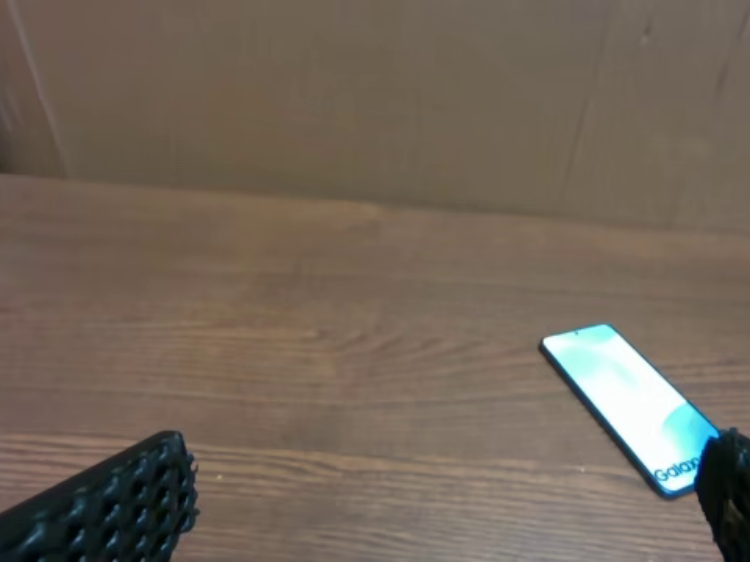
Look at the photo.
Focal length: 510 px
From the camera, how far is the phone? Use centimeters. Just the number. Answer: 36.4
Find the left/right offset of the phone relative to the tips of the gripper. Use centimeters. Just the number. Count right as positive. Answer: +15.9
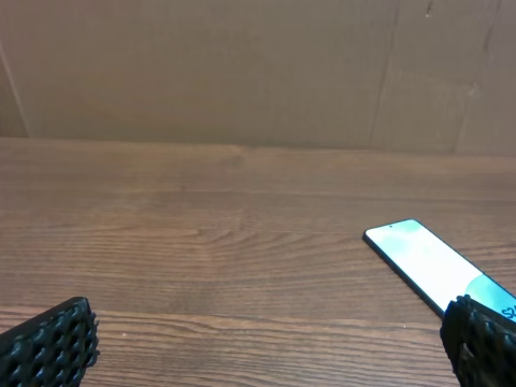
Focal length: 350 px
From the camera, how far is the phone? Use centimeters. Just the number. Answer: 34.1
Find the left/right offset of the phone relative to the tips of the gripper. Use centimeters. Just the number. Use signs: + is right. Answer: +17.0
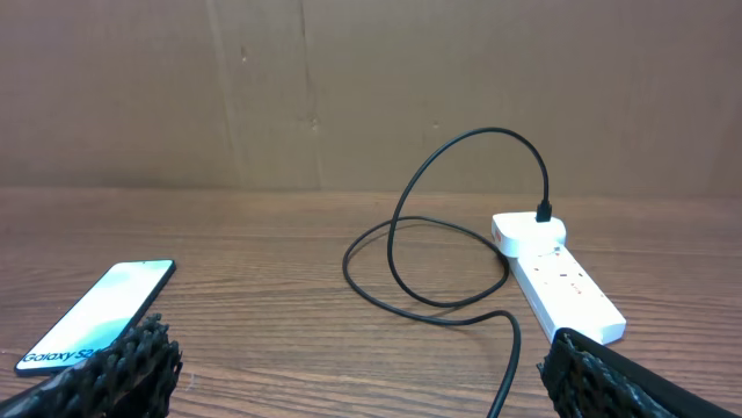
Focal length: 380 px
From the camera, how far is the phone? Use centimeters. Just the number. Answer: 37.9
Find the left/right offset of the phone relative to the tips of the gripper. Use centimeters. Just the number. Positive means right. Answer: -26.2
